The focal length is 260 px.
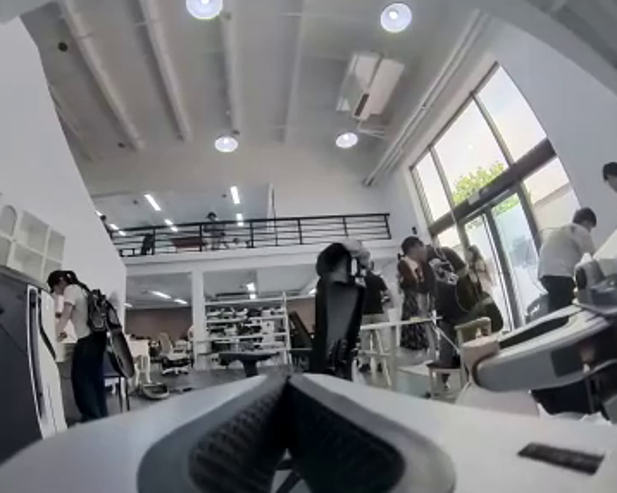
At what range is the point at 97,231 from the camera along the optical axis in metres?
2.985

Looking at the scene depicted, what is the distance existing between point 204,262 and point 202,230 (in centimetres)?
97.1

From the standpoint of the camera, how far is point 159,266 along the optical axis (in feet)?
18.692

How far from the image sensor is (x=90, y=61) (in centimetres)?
339.7

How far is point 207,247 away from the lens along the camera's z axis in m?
6.389

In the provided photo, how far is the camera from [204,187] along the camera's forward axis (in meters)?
6.531

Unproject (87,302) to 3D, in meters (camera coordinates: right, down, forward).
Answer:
(-1.885, 0.485, 1.746)

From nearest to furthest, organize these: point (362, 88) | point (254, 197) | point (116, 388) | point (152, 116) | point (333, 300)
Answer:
1. point (333, 300)
2. point (116, 388)
3. point (362, 88)
4. point (152, 116)
5. point (254, 197)

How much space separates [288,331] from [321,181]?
4125 millimetres

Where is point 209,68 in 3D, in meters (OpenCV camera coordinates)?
(-2.104, -3.956, 4.805)

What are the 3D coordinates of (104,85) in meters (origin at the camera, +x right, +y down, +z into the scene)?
(-4.233, -3.468, 4.001)

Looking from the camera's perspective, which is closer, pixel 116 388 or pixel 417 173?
pixel 116 388

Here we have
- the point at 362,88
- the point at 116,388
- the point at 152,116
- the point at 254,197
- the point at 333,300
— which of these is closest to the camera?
the point at 333,300

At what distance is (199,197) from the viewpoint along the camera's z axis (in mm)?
7181

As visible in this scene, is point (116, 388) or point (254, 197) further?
point (254, 197)

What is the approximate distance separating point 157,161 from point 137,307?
14.359ft

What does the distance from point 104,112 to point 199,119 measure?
7.865ft

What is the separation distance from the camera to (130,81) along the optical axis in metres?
4.441

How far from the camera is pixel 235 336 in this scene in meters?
5.898

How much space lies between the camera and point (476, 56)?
362.4 centimetres

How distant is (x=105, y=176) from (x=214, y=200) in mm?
3216

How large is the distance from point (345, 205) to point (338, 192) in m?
0.438

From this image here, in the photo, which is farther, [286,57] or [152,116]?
[152,116]
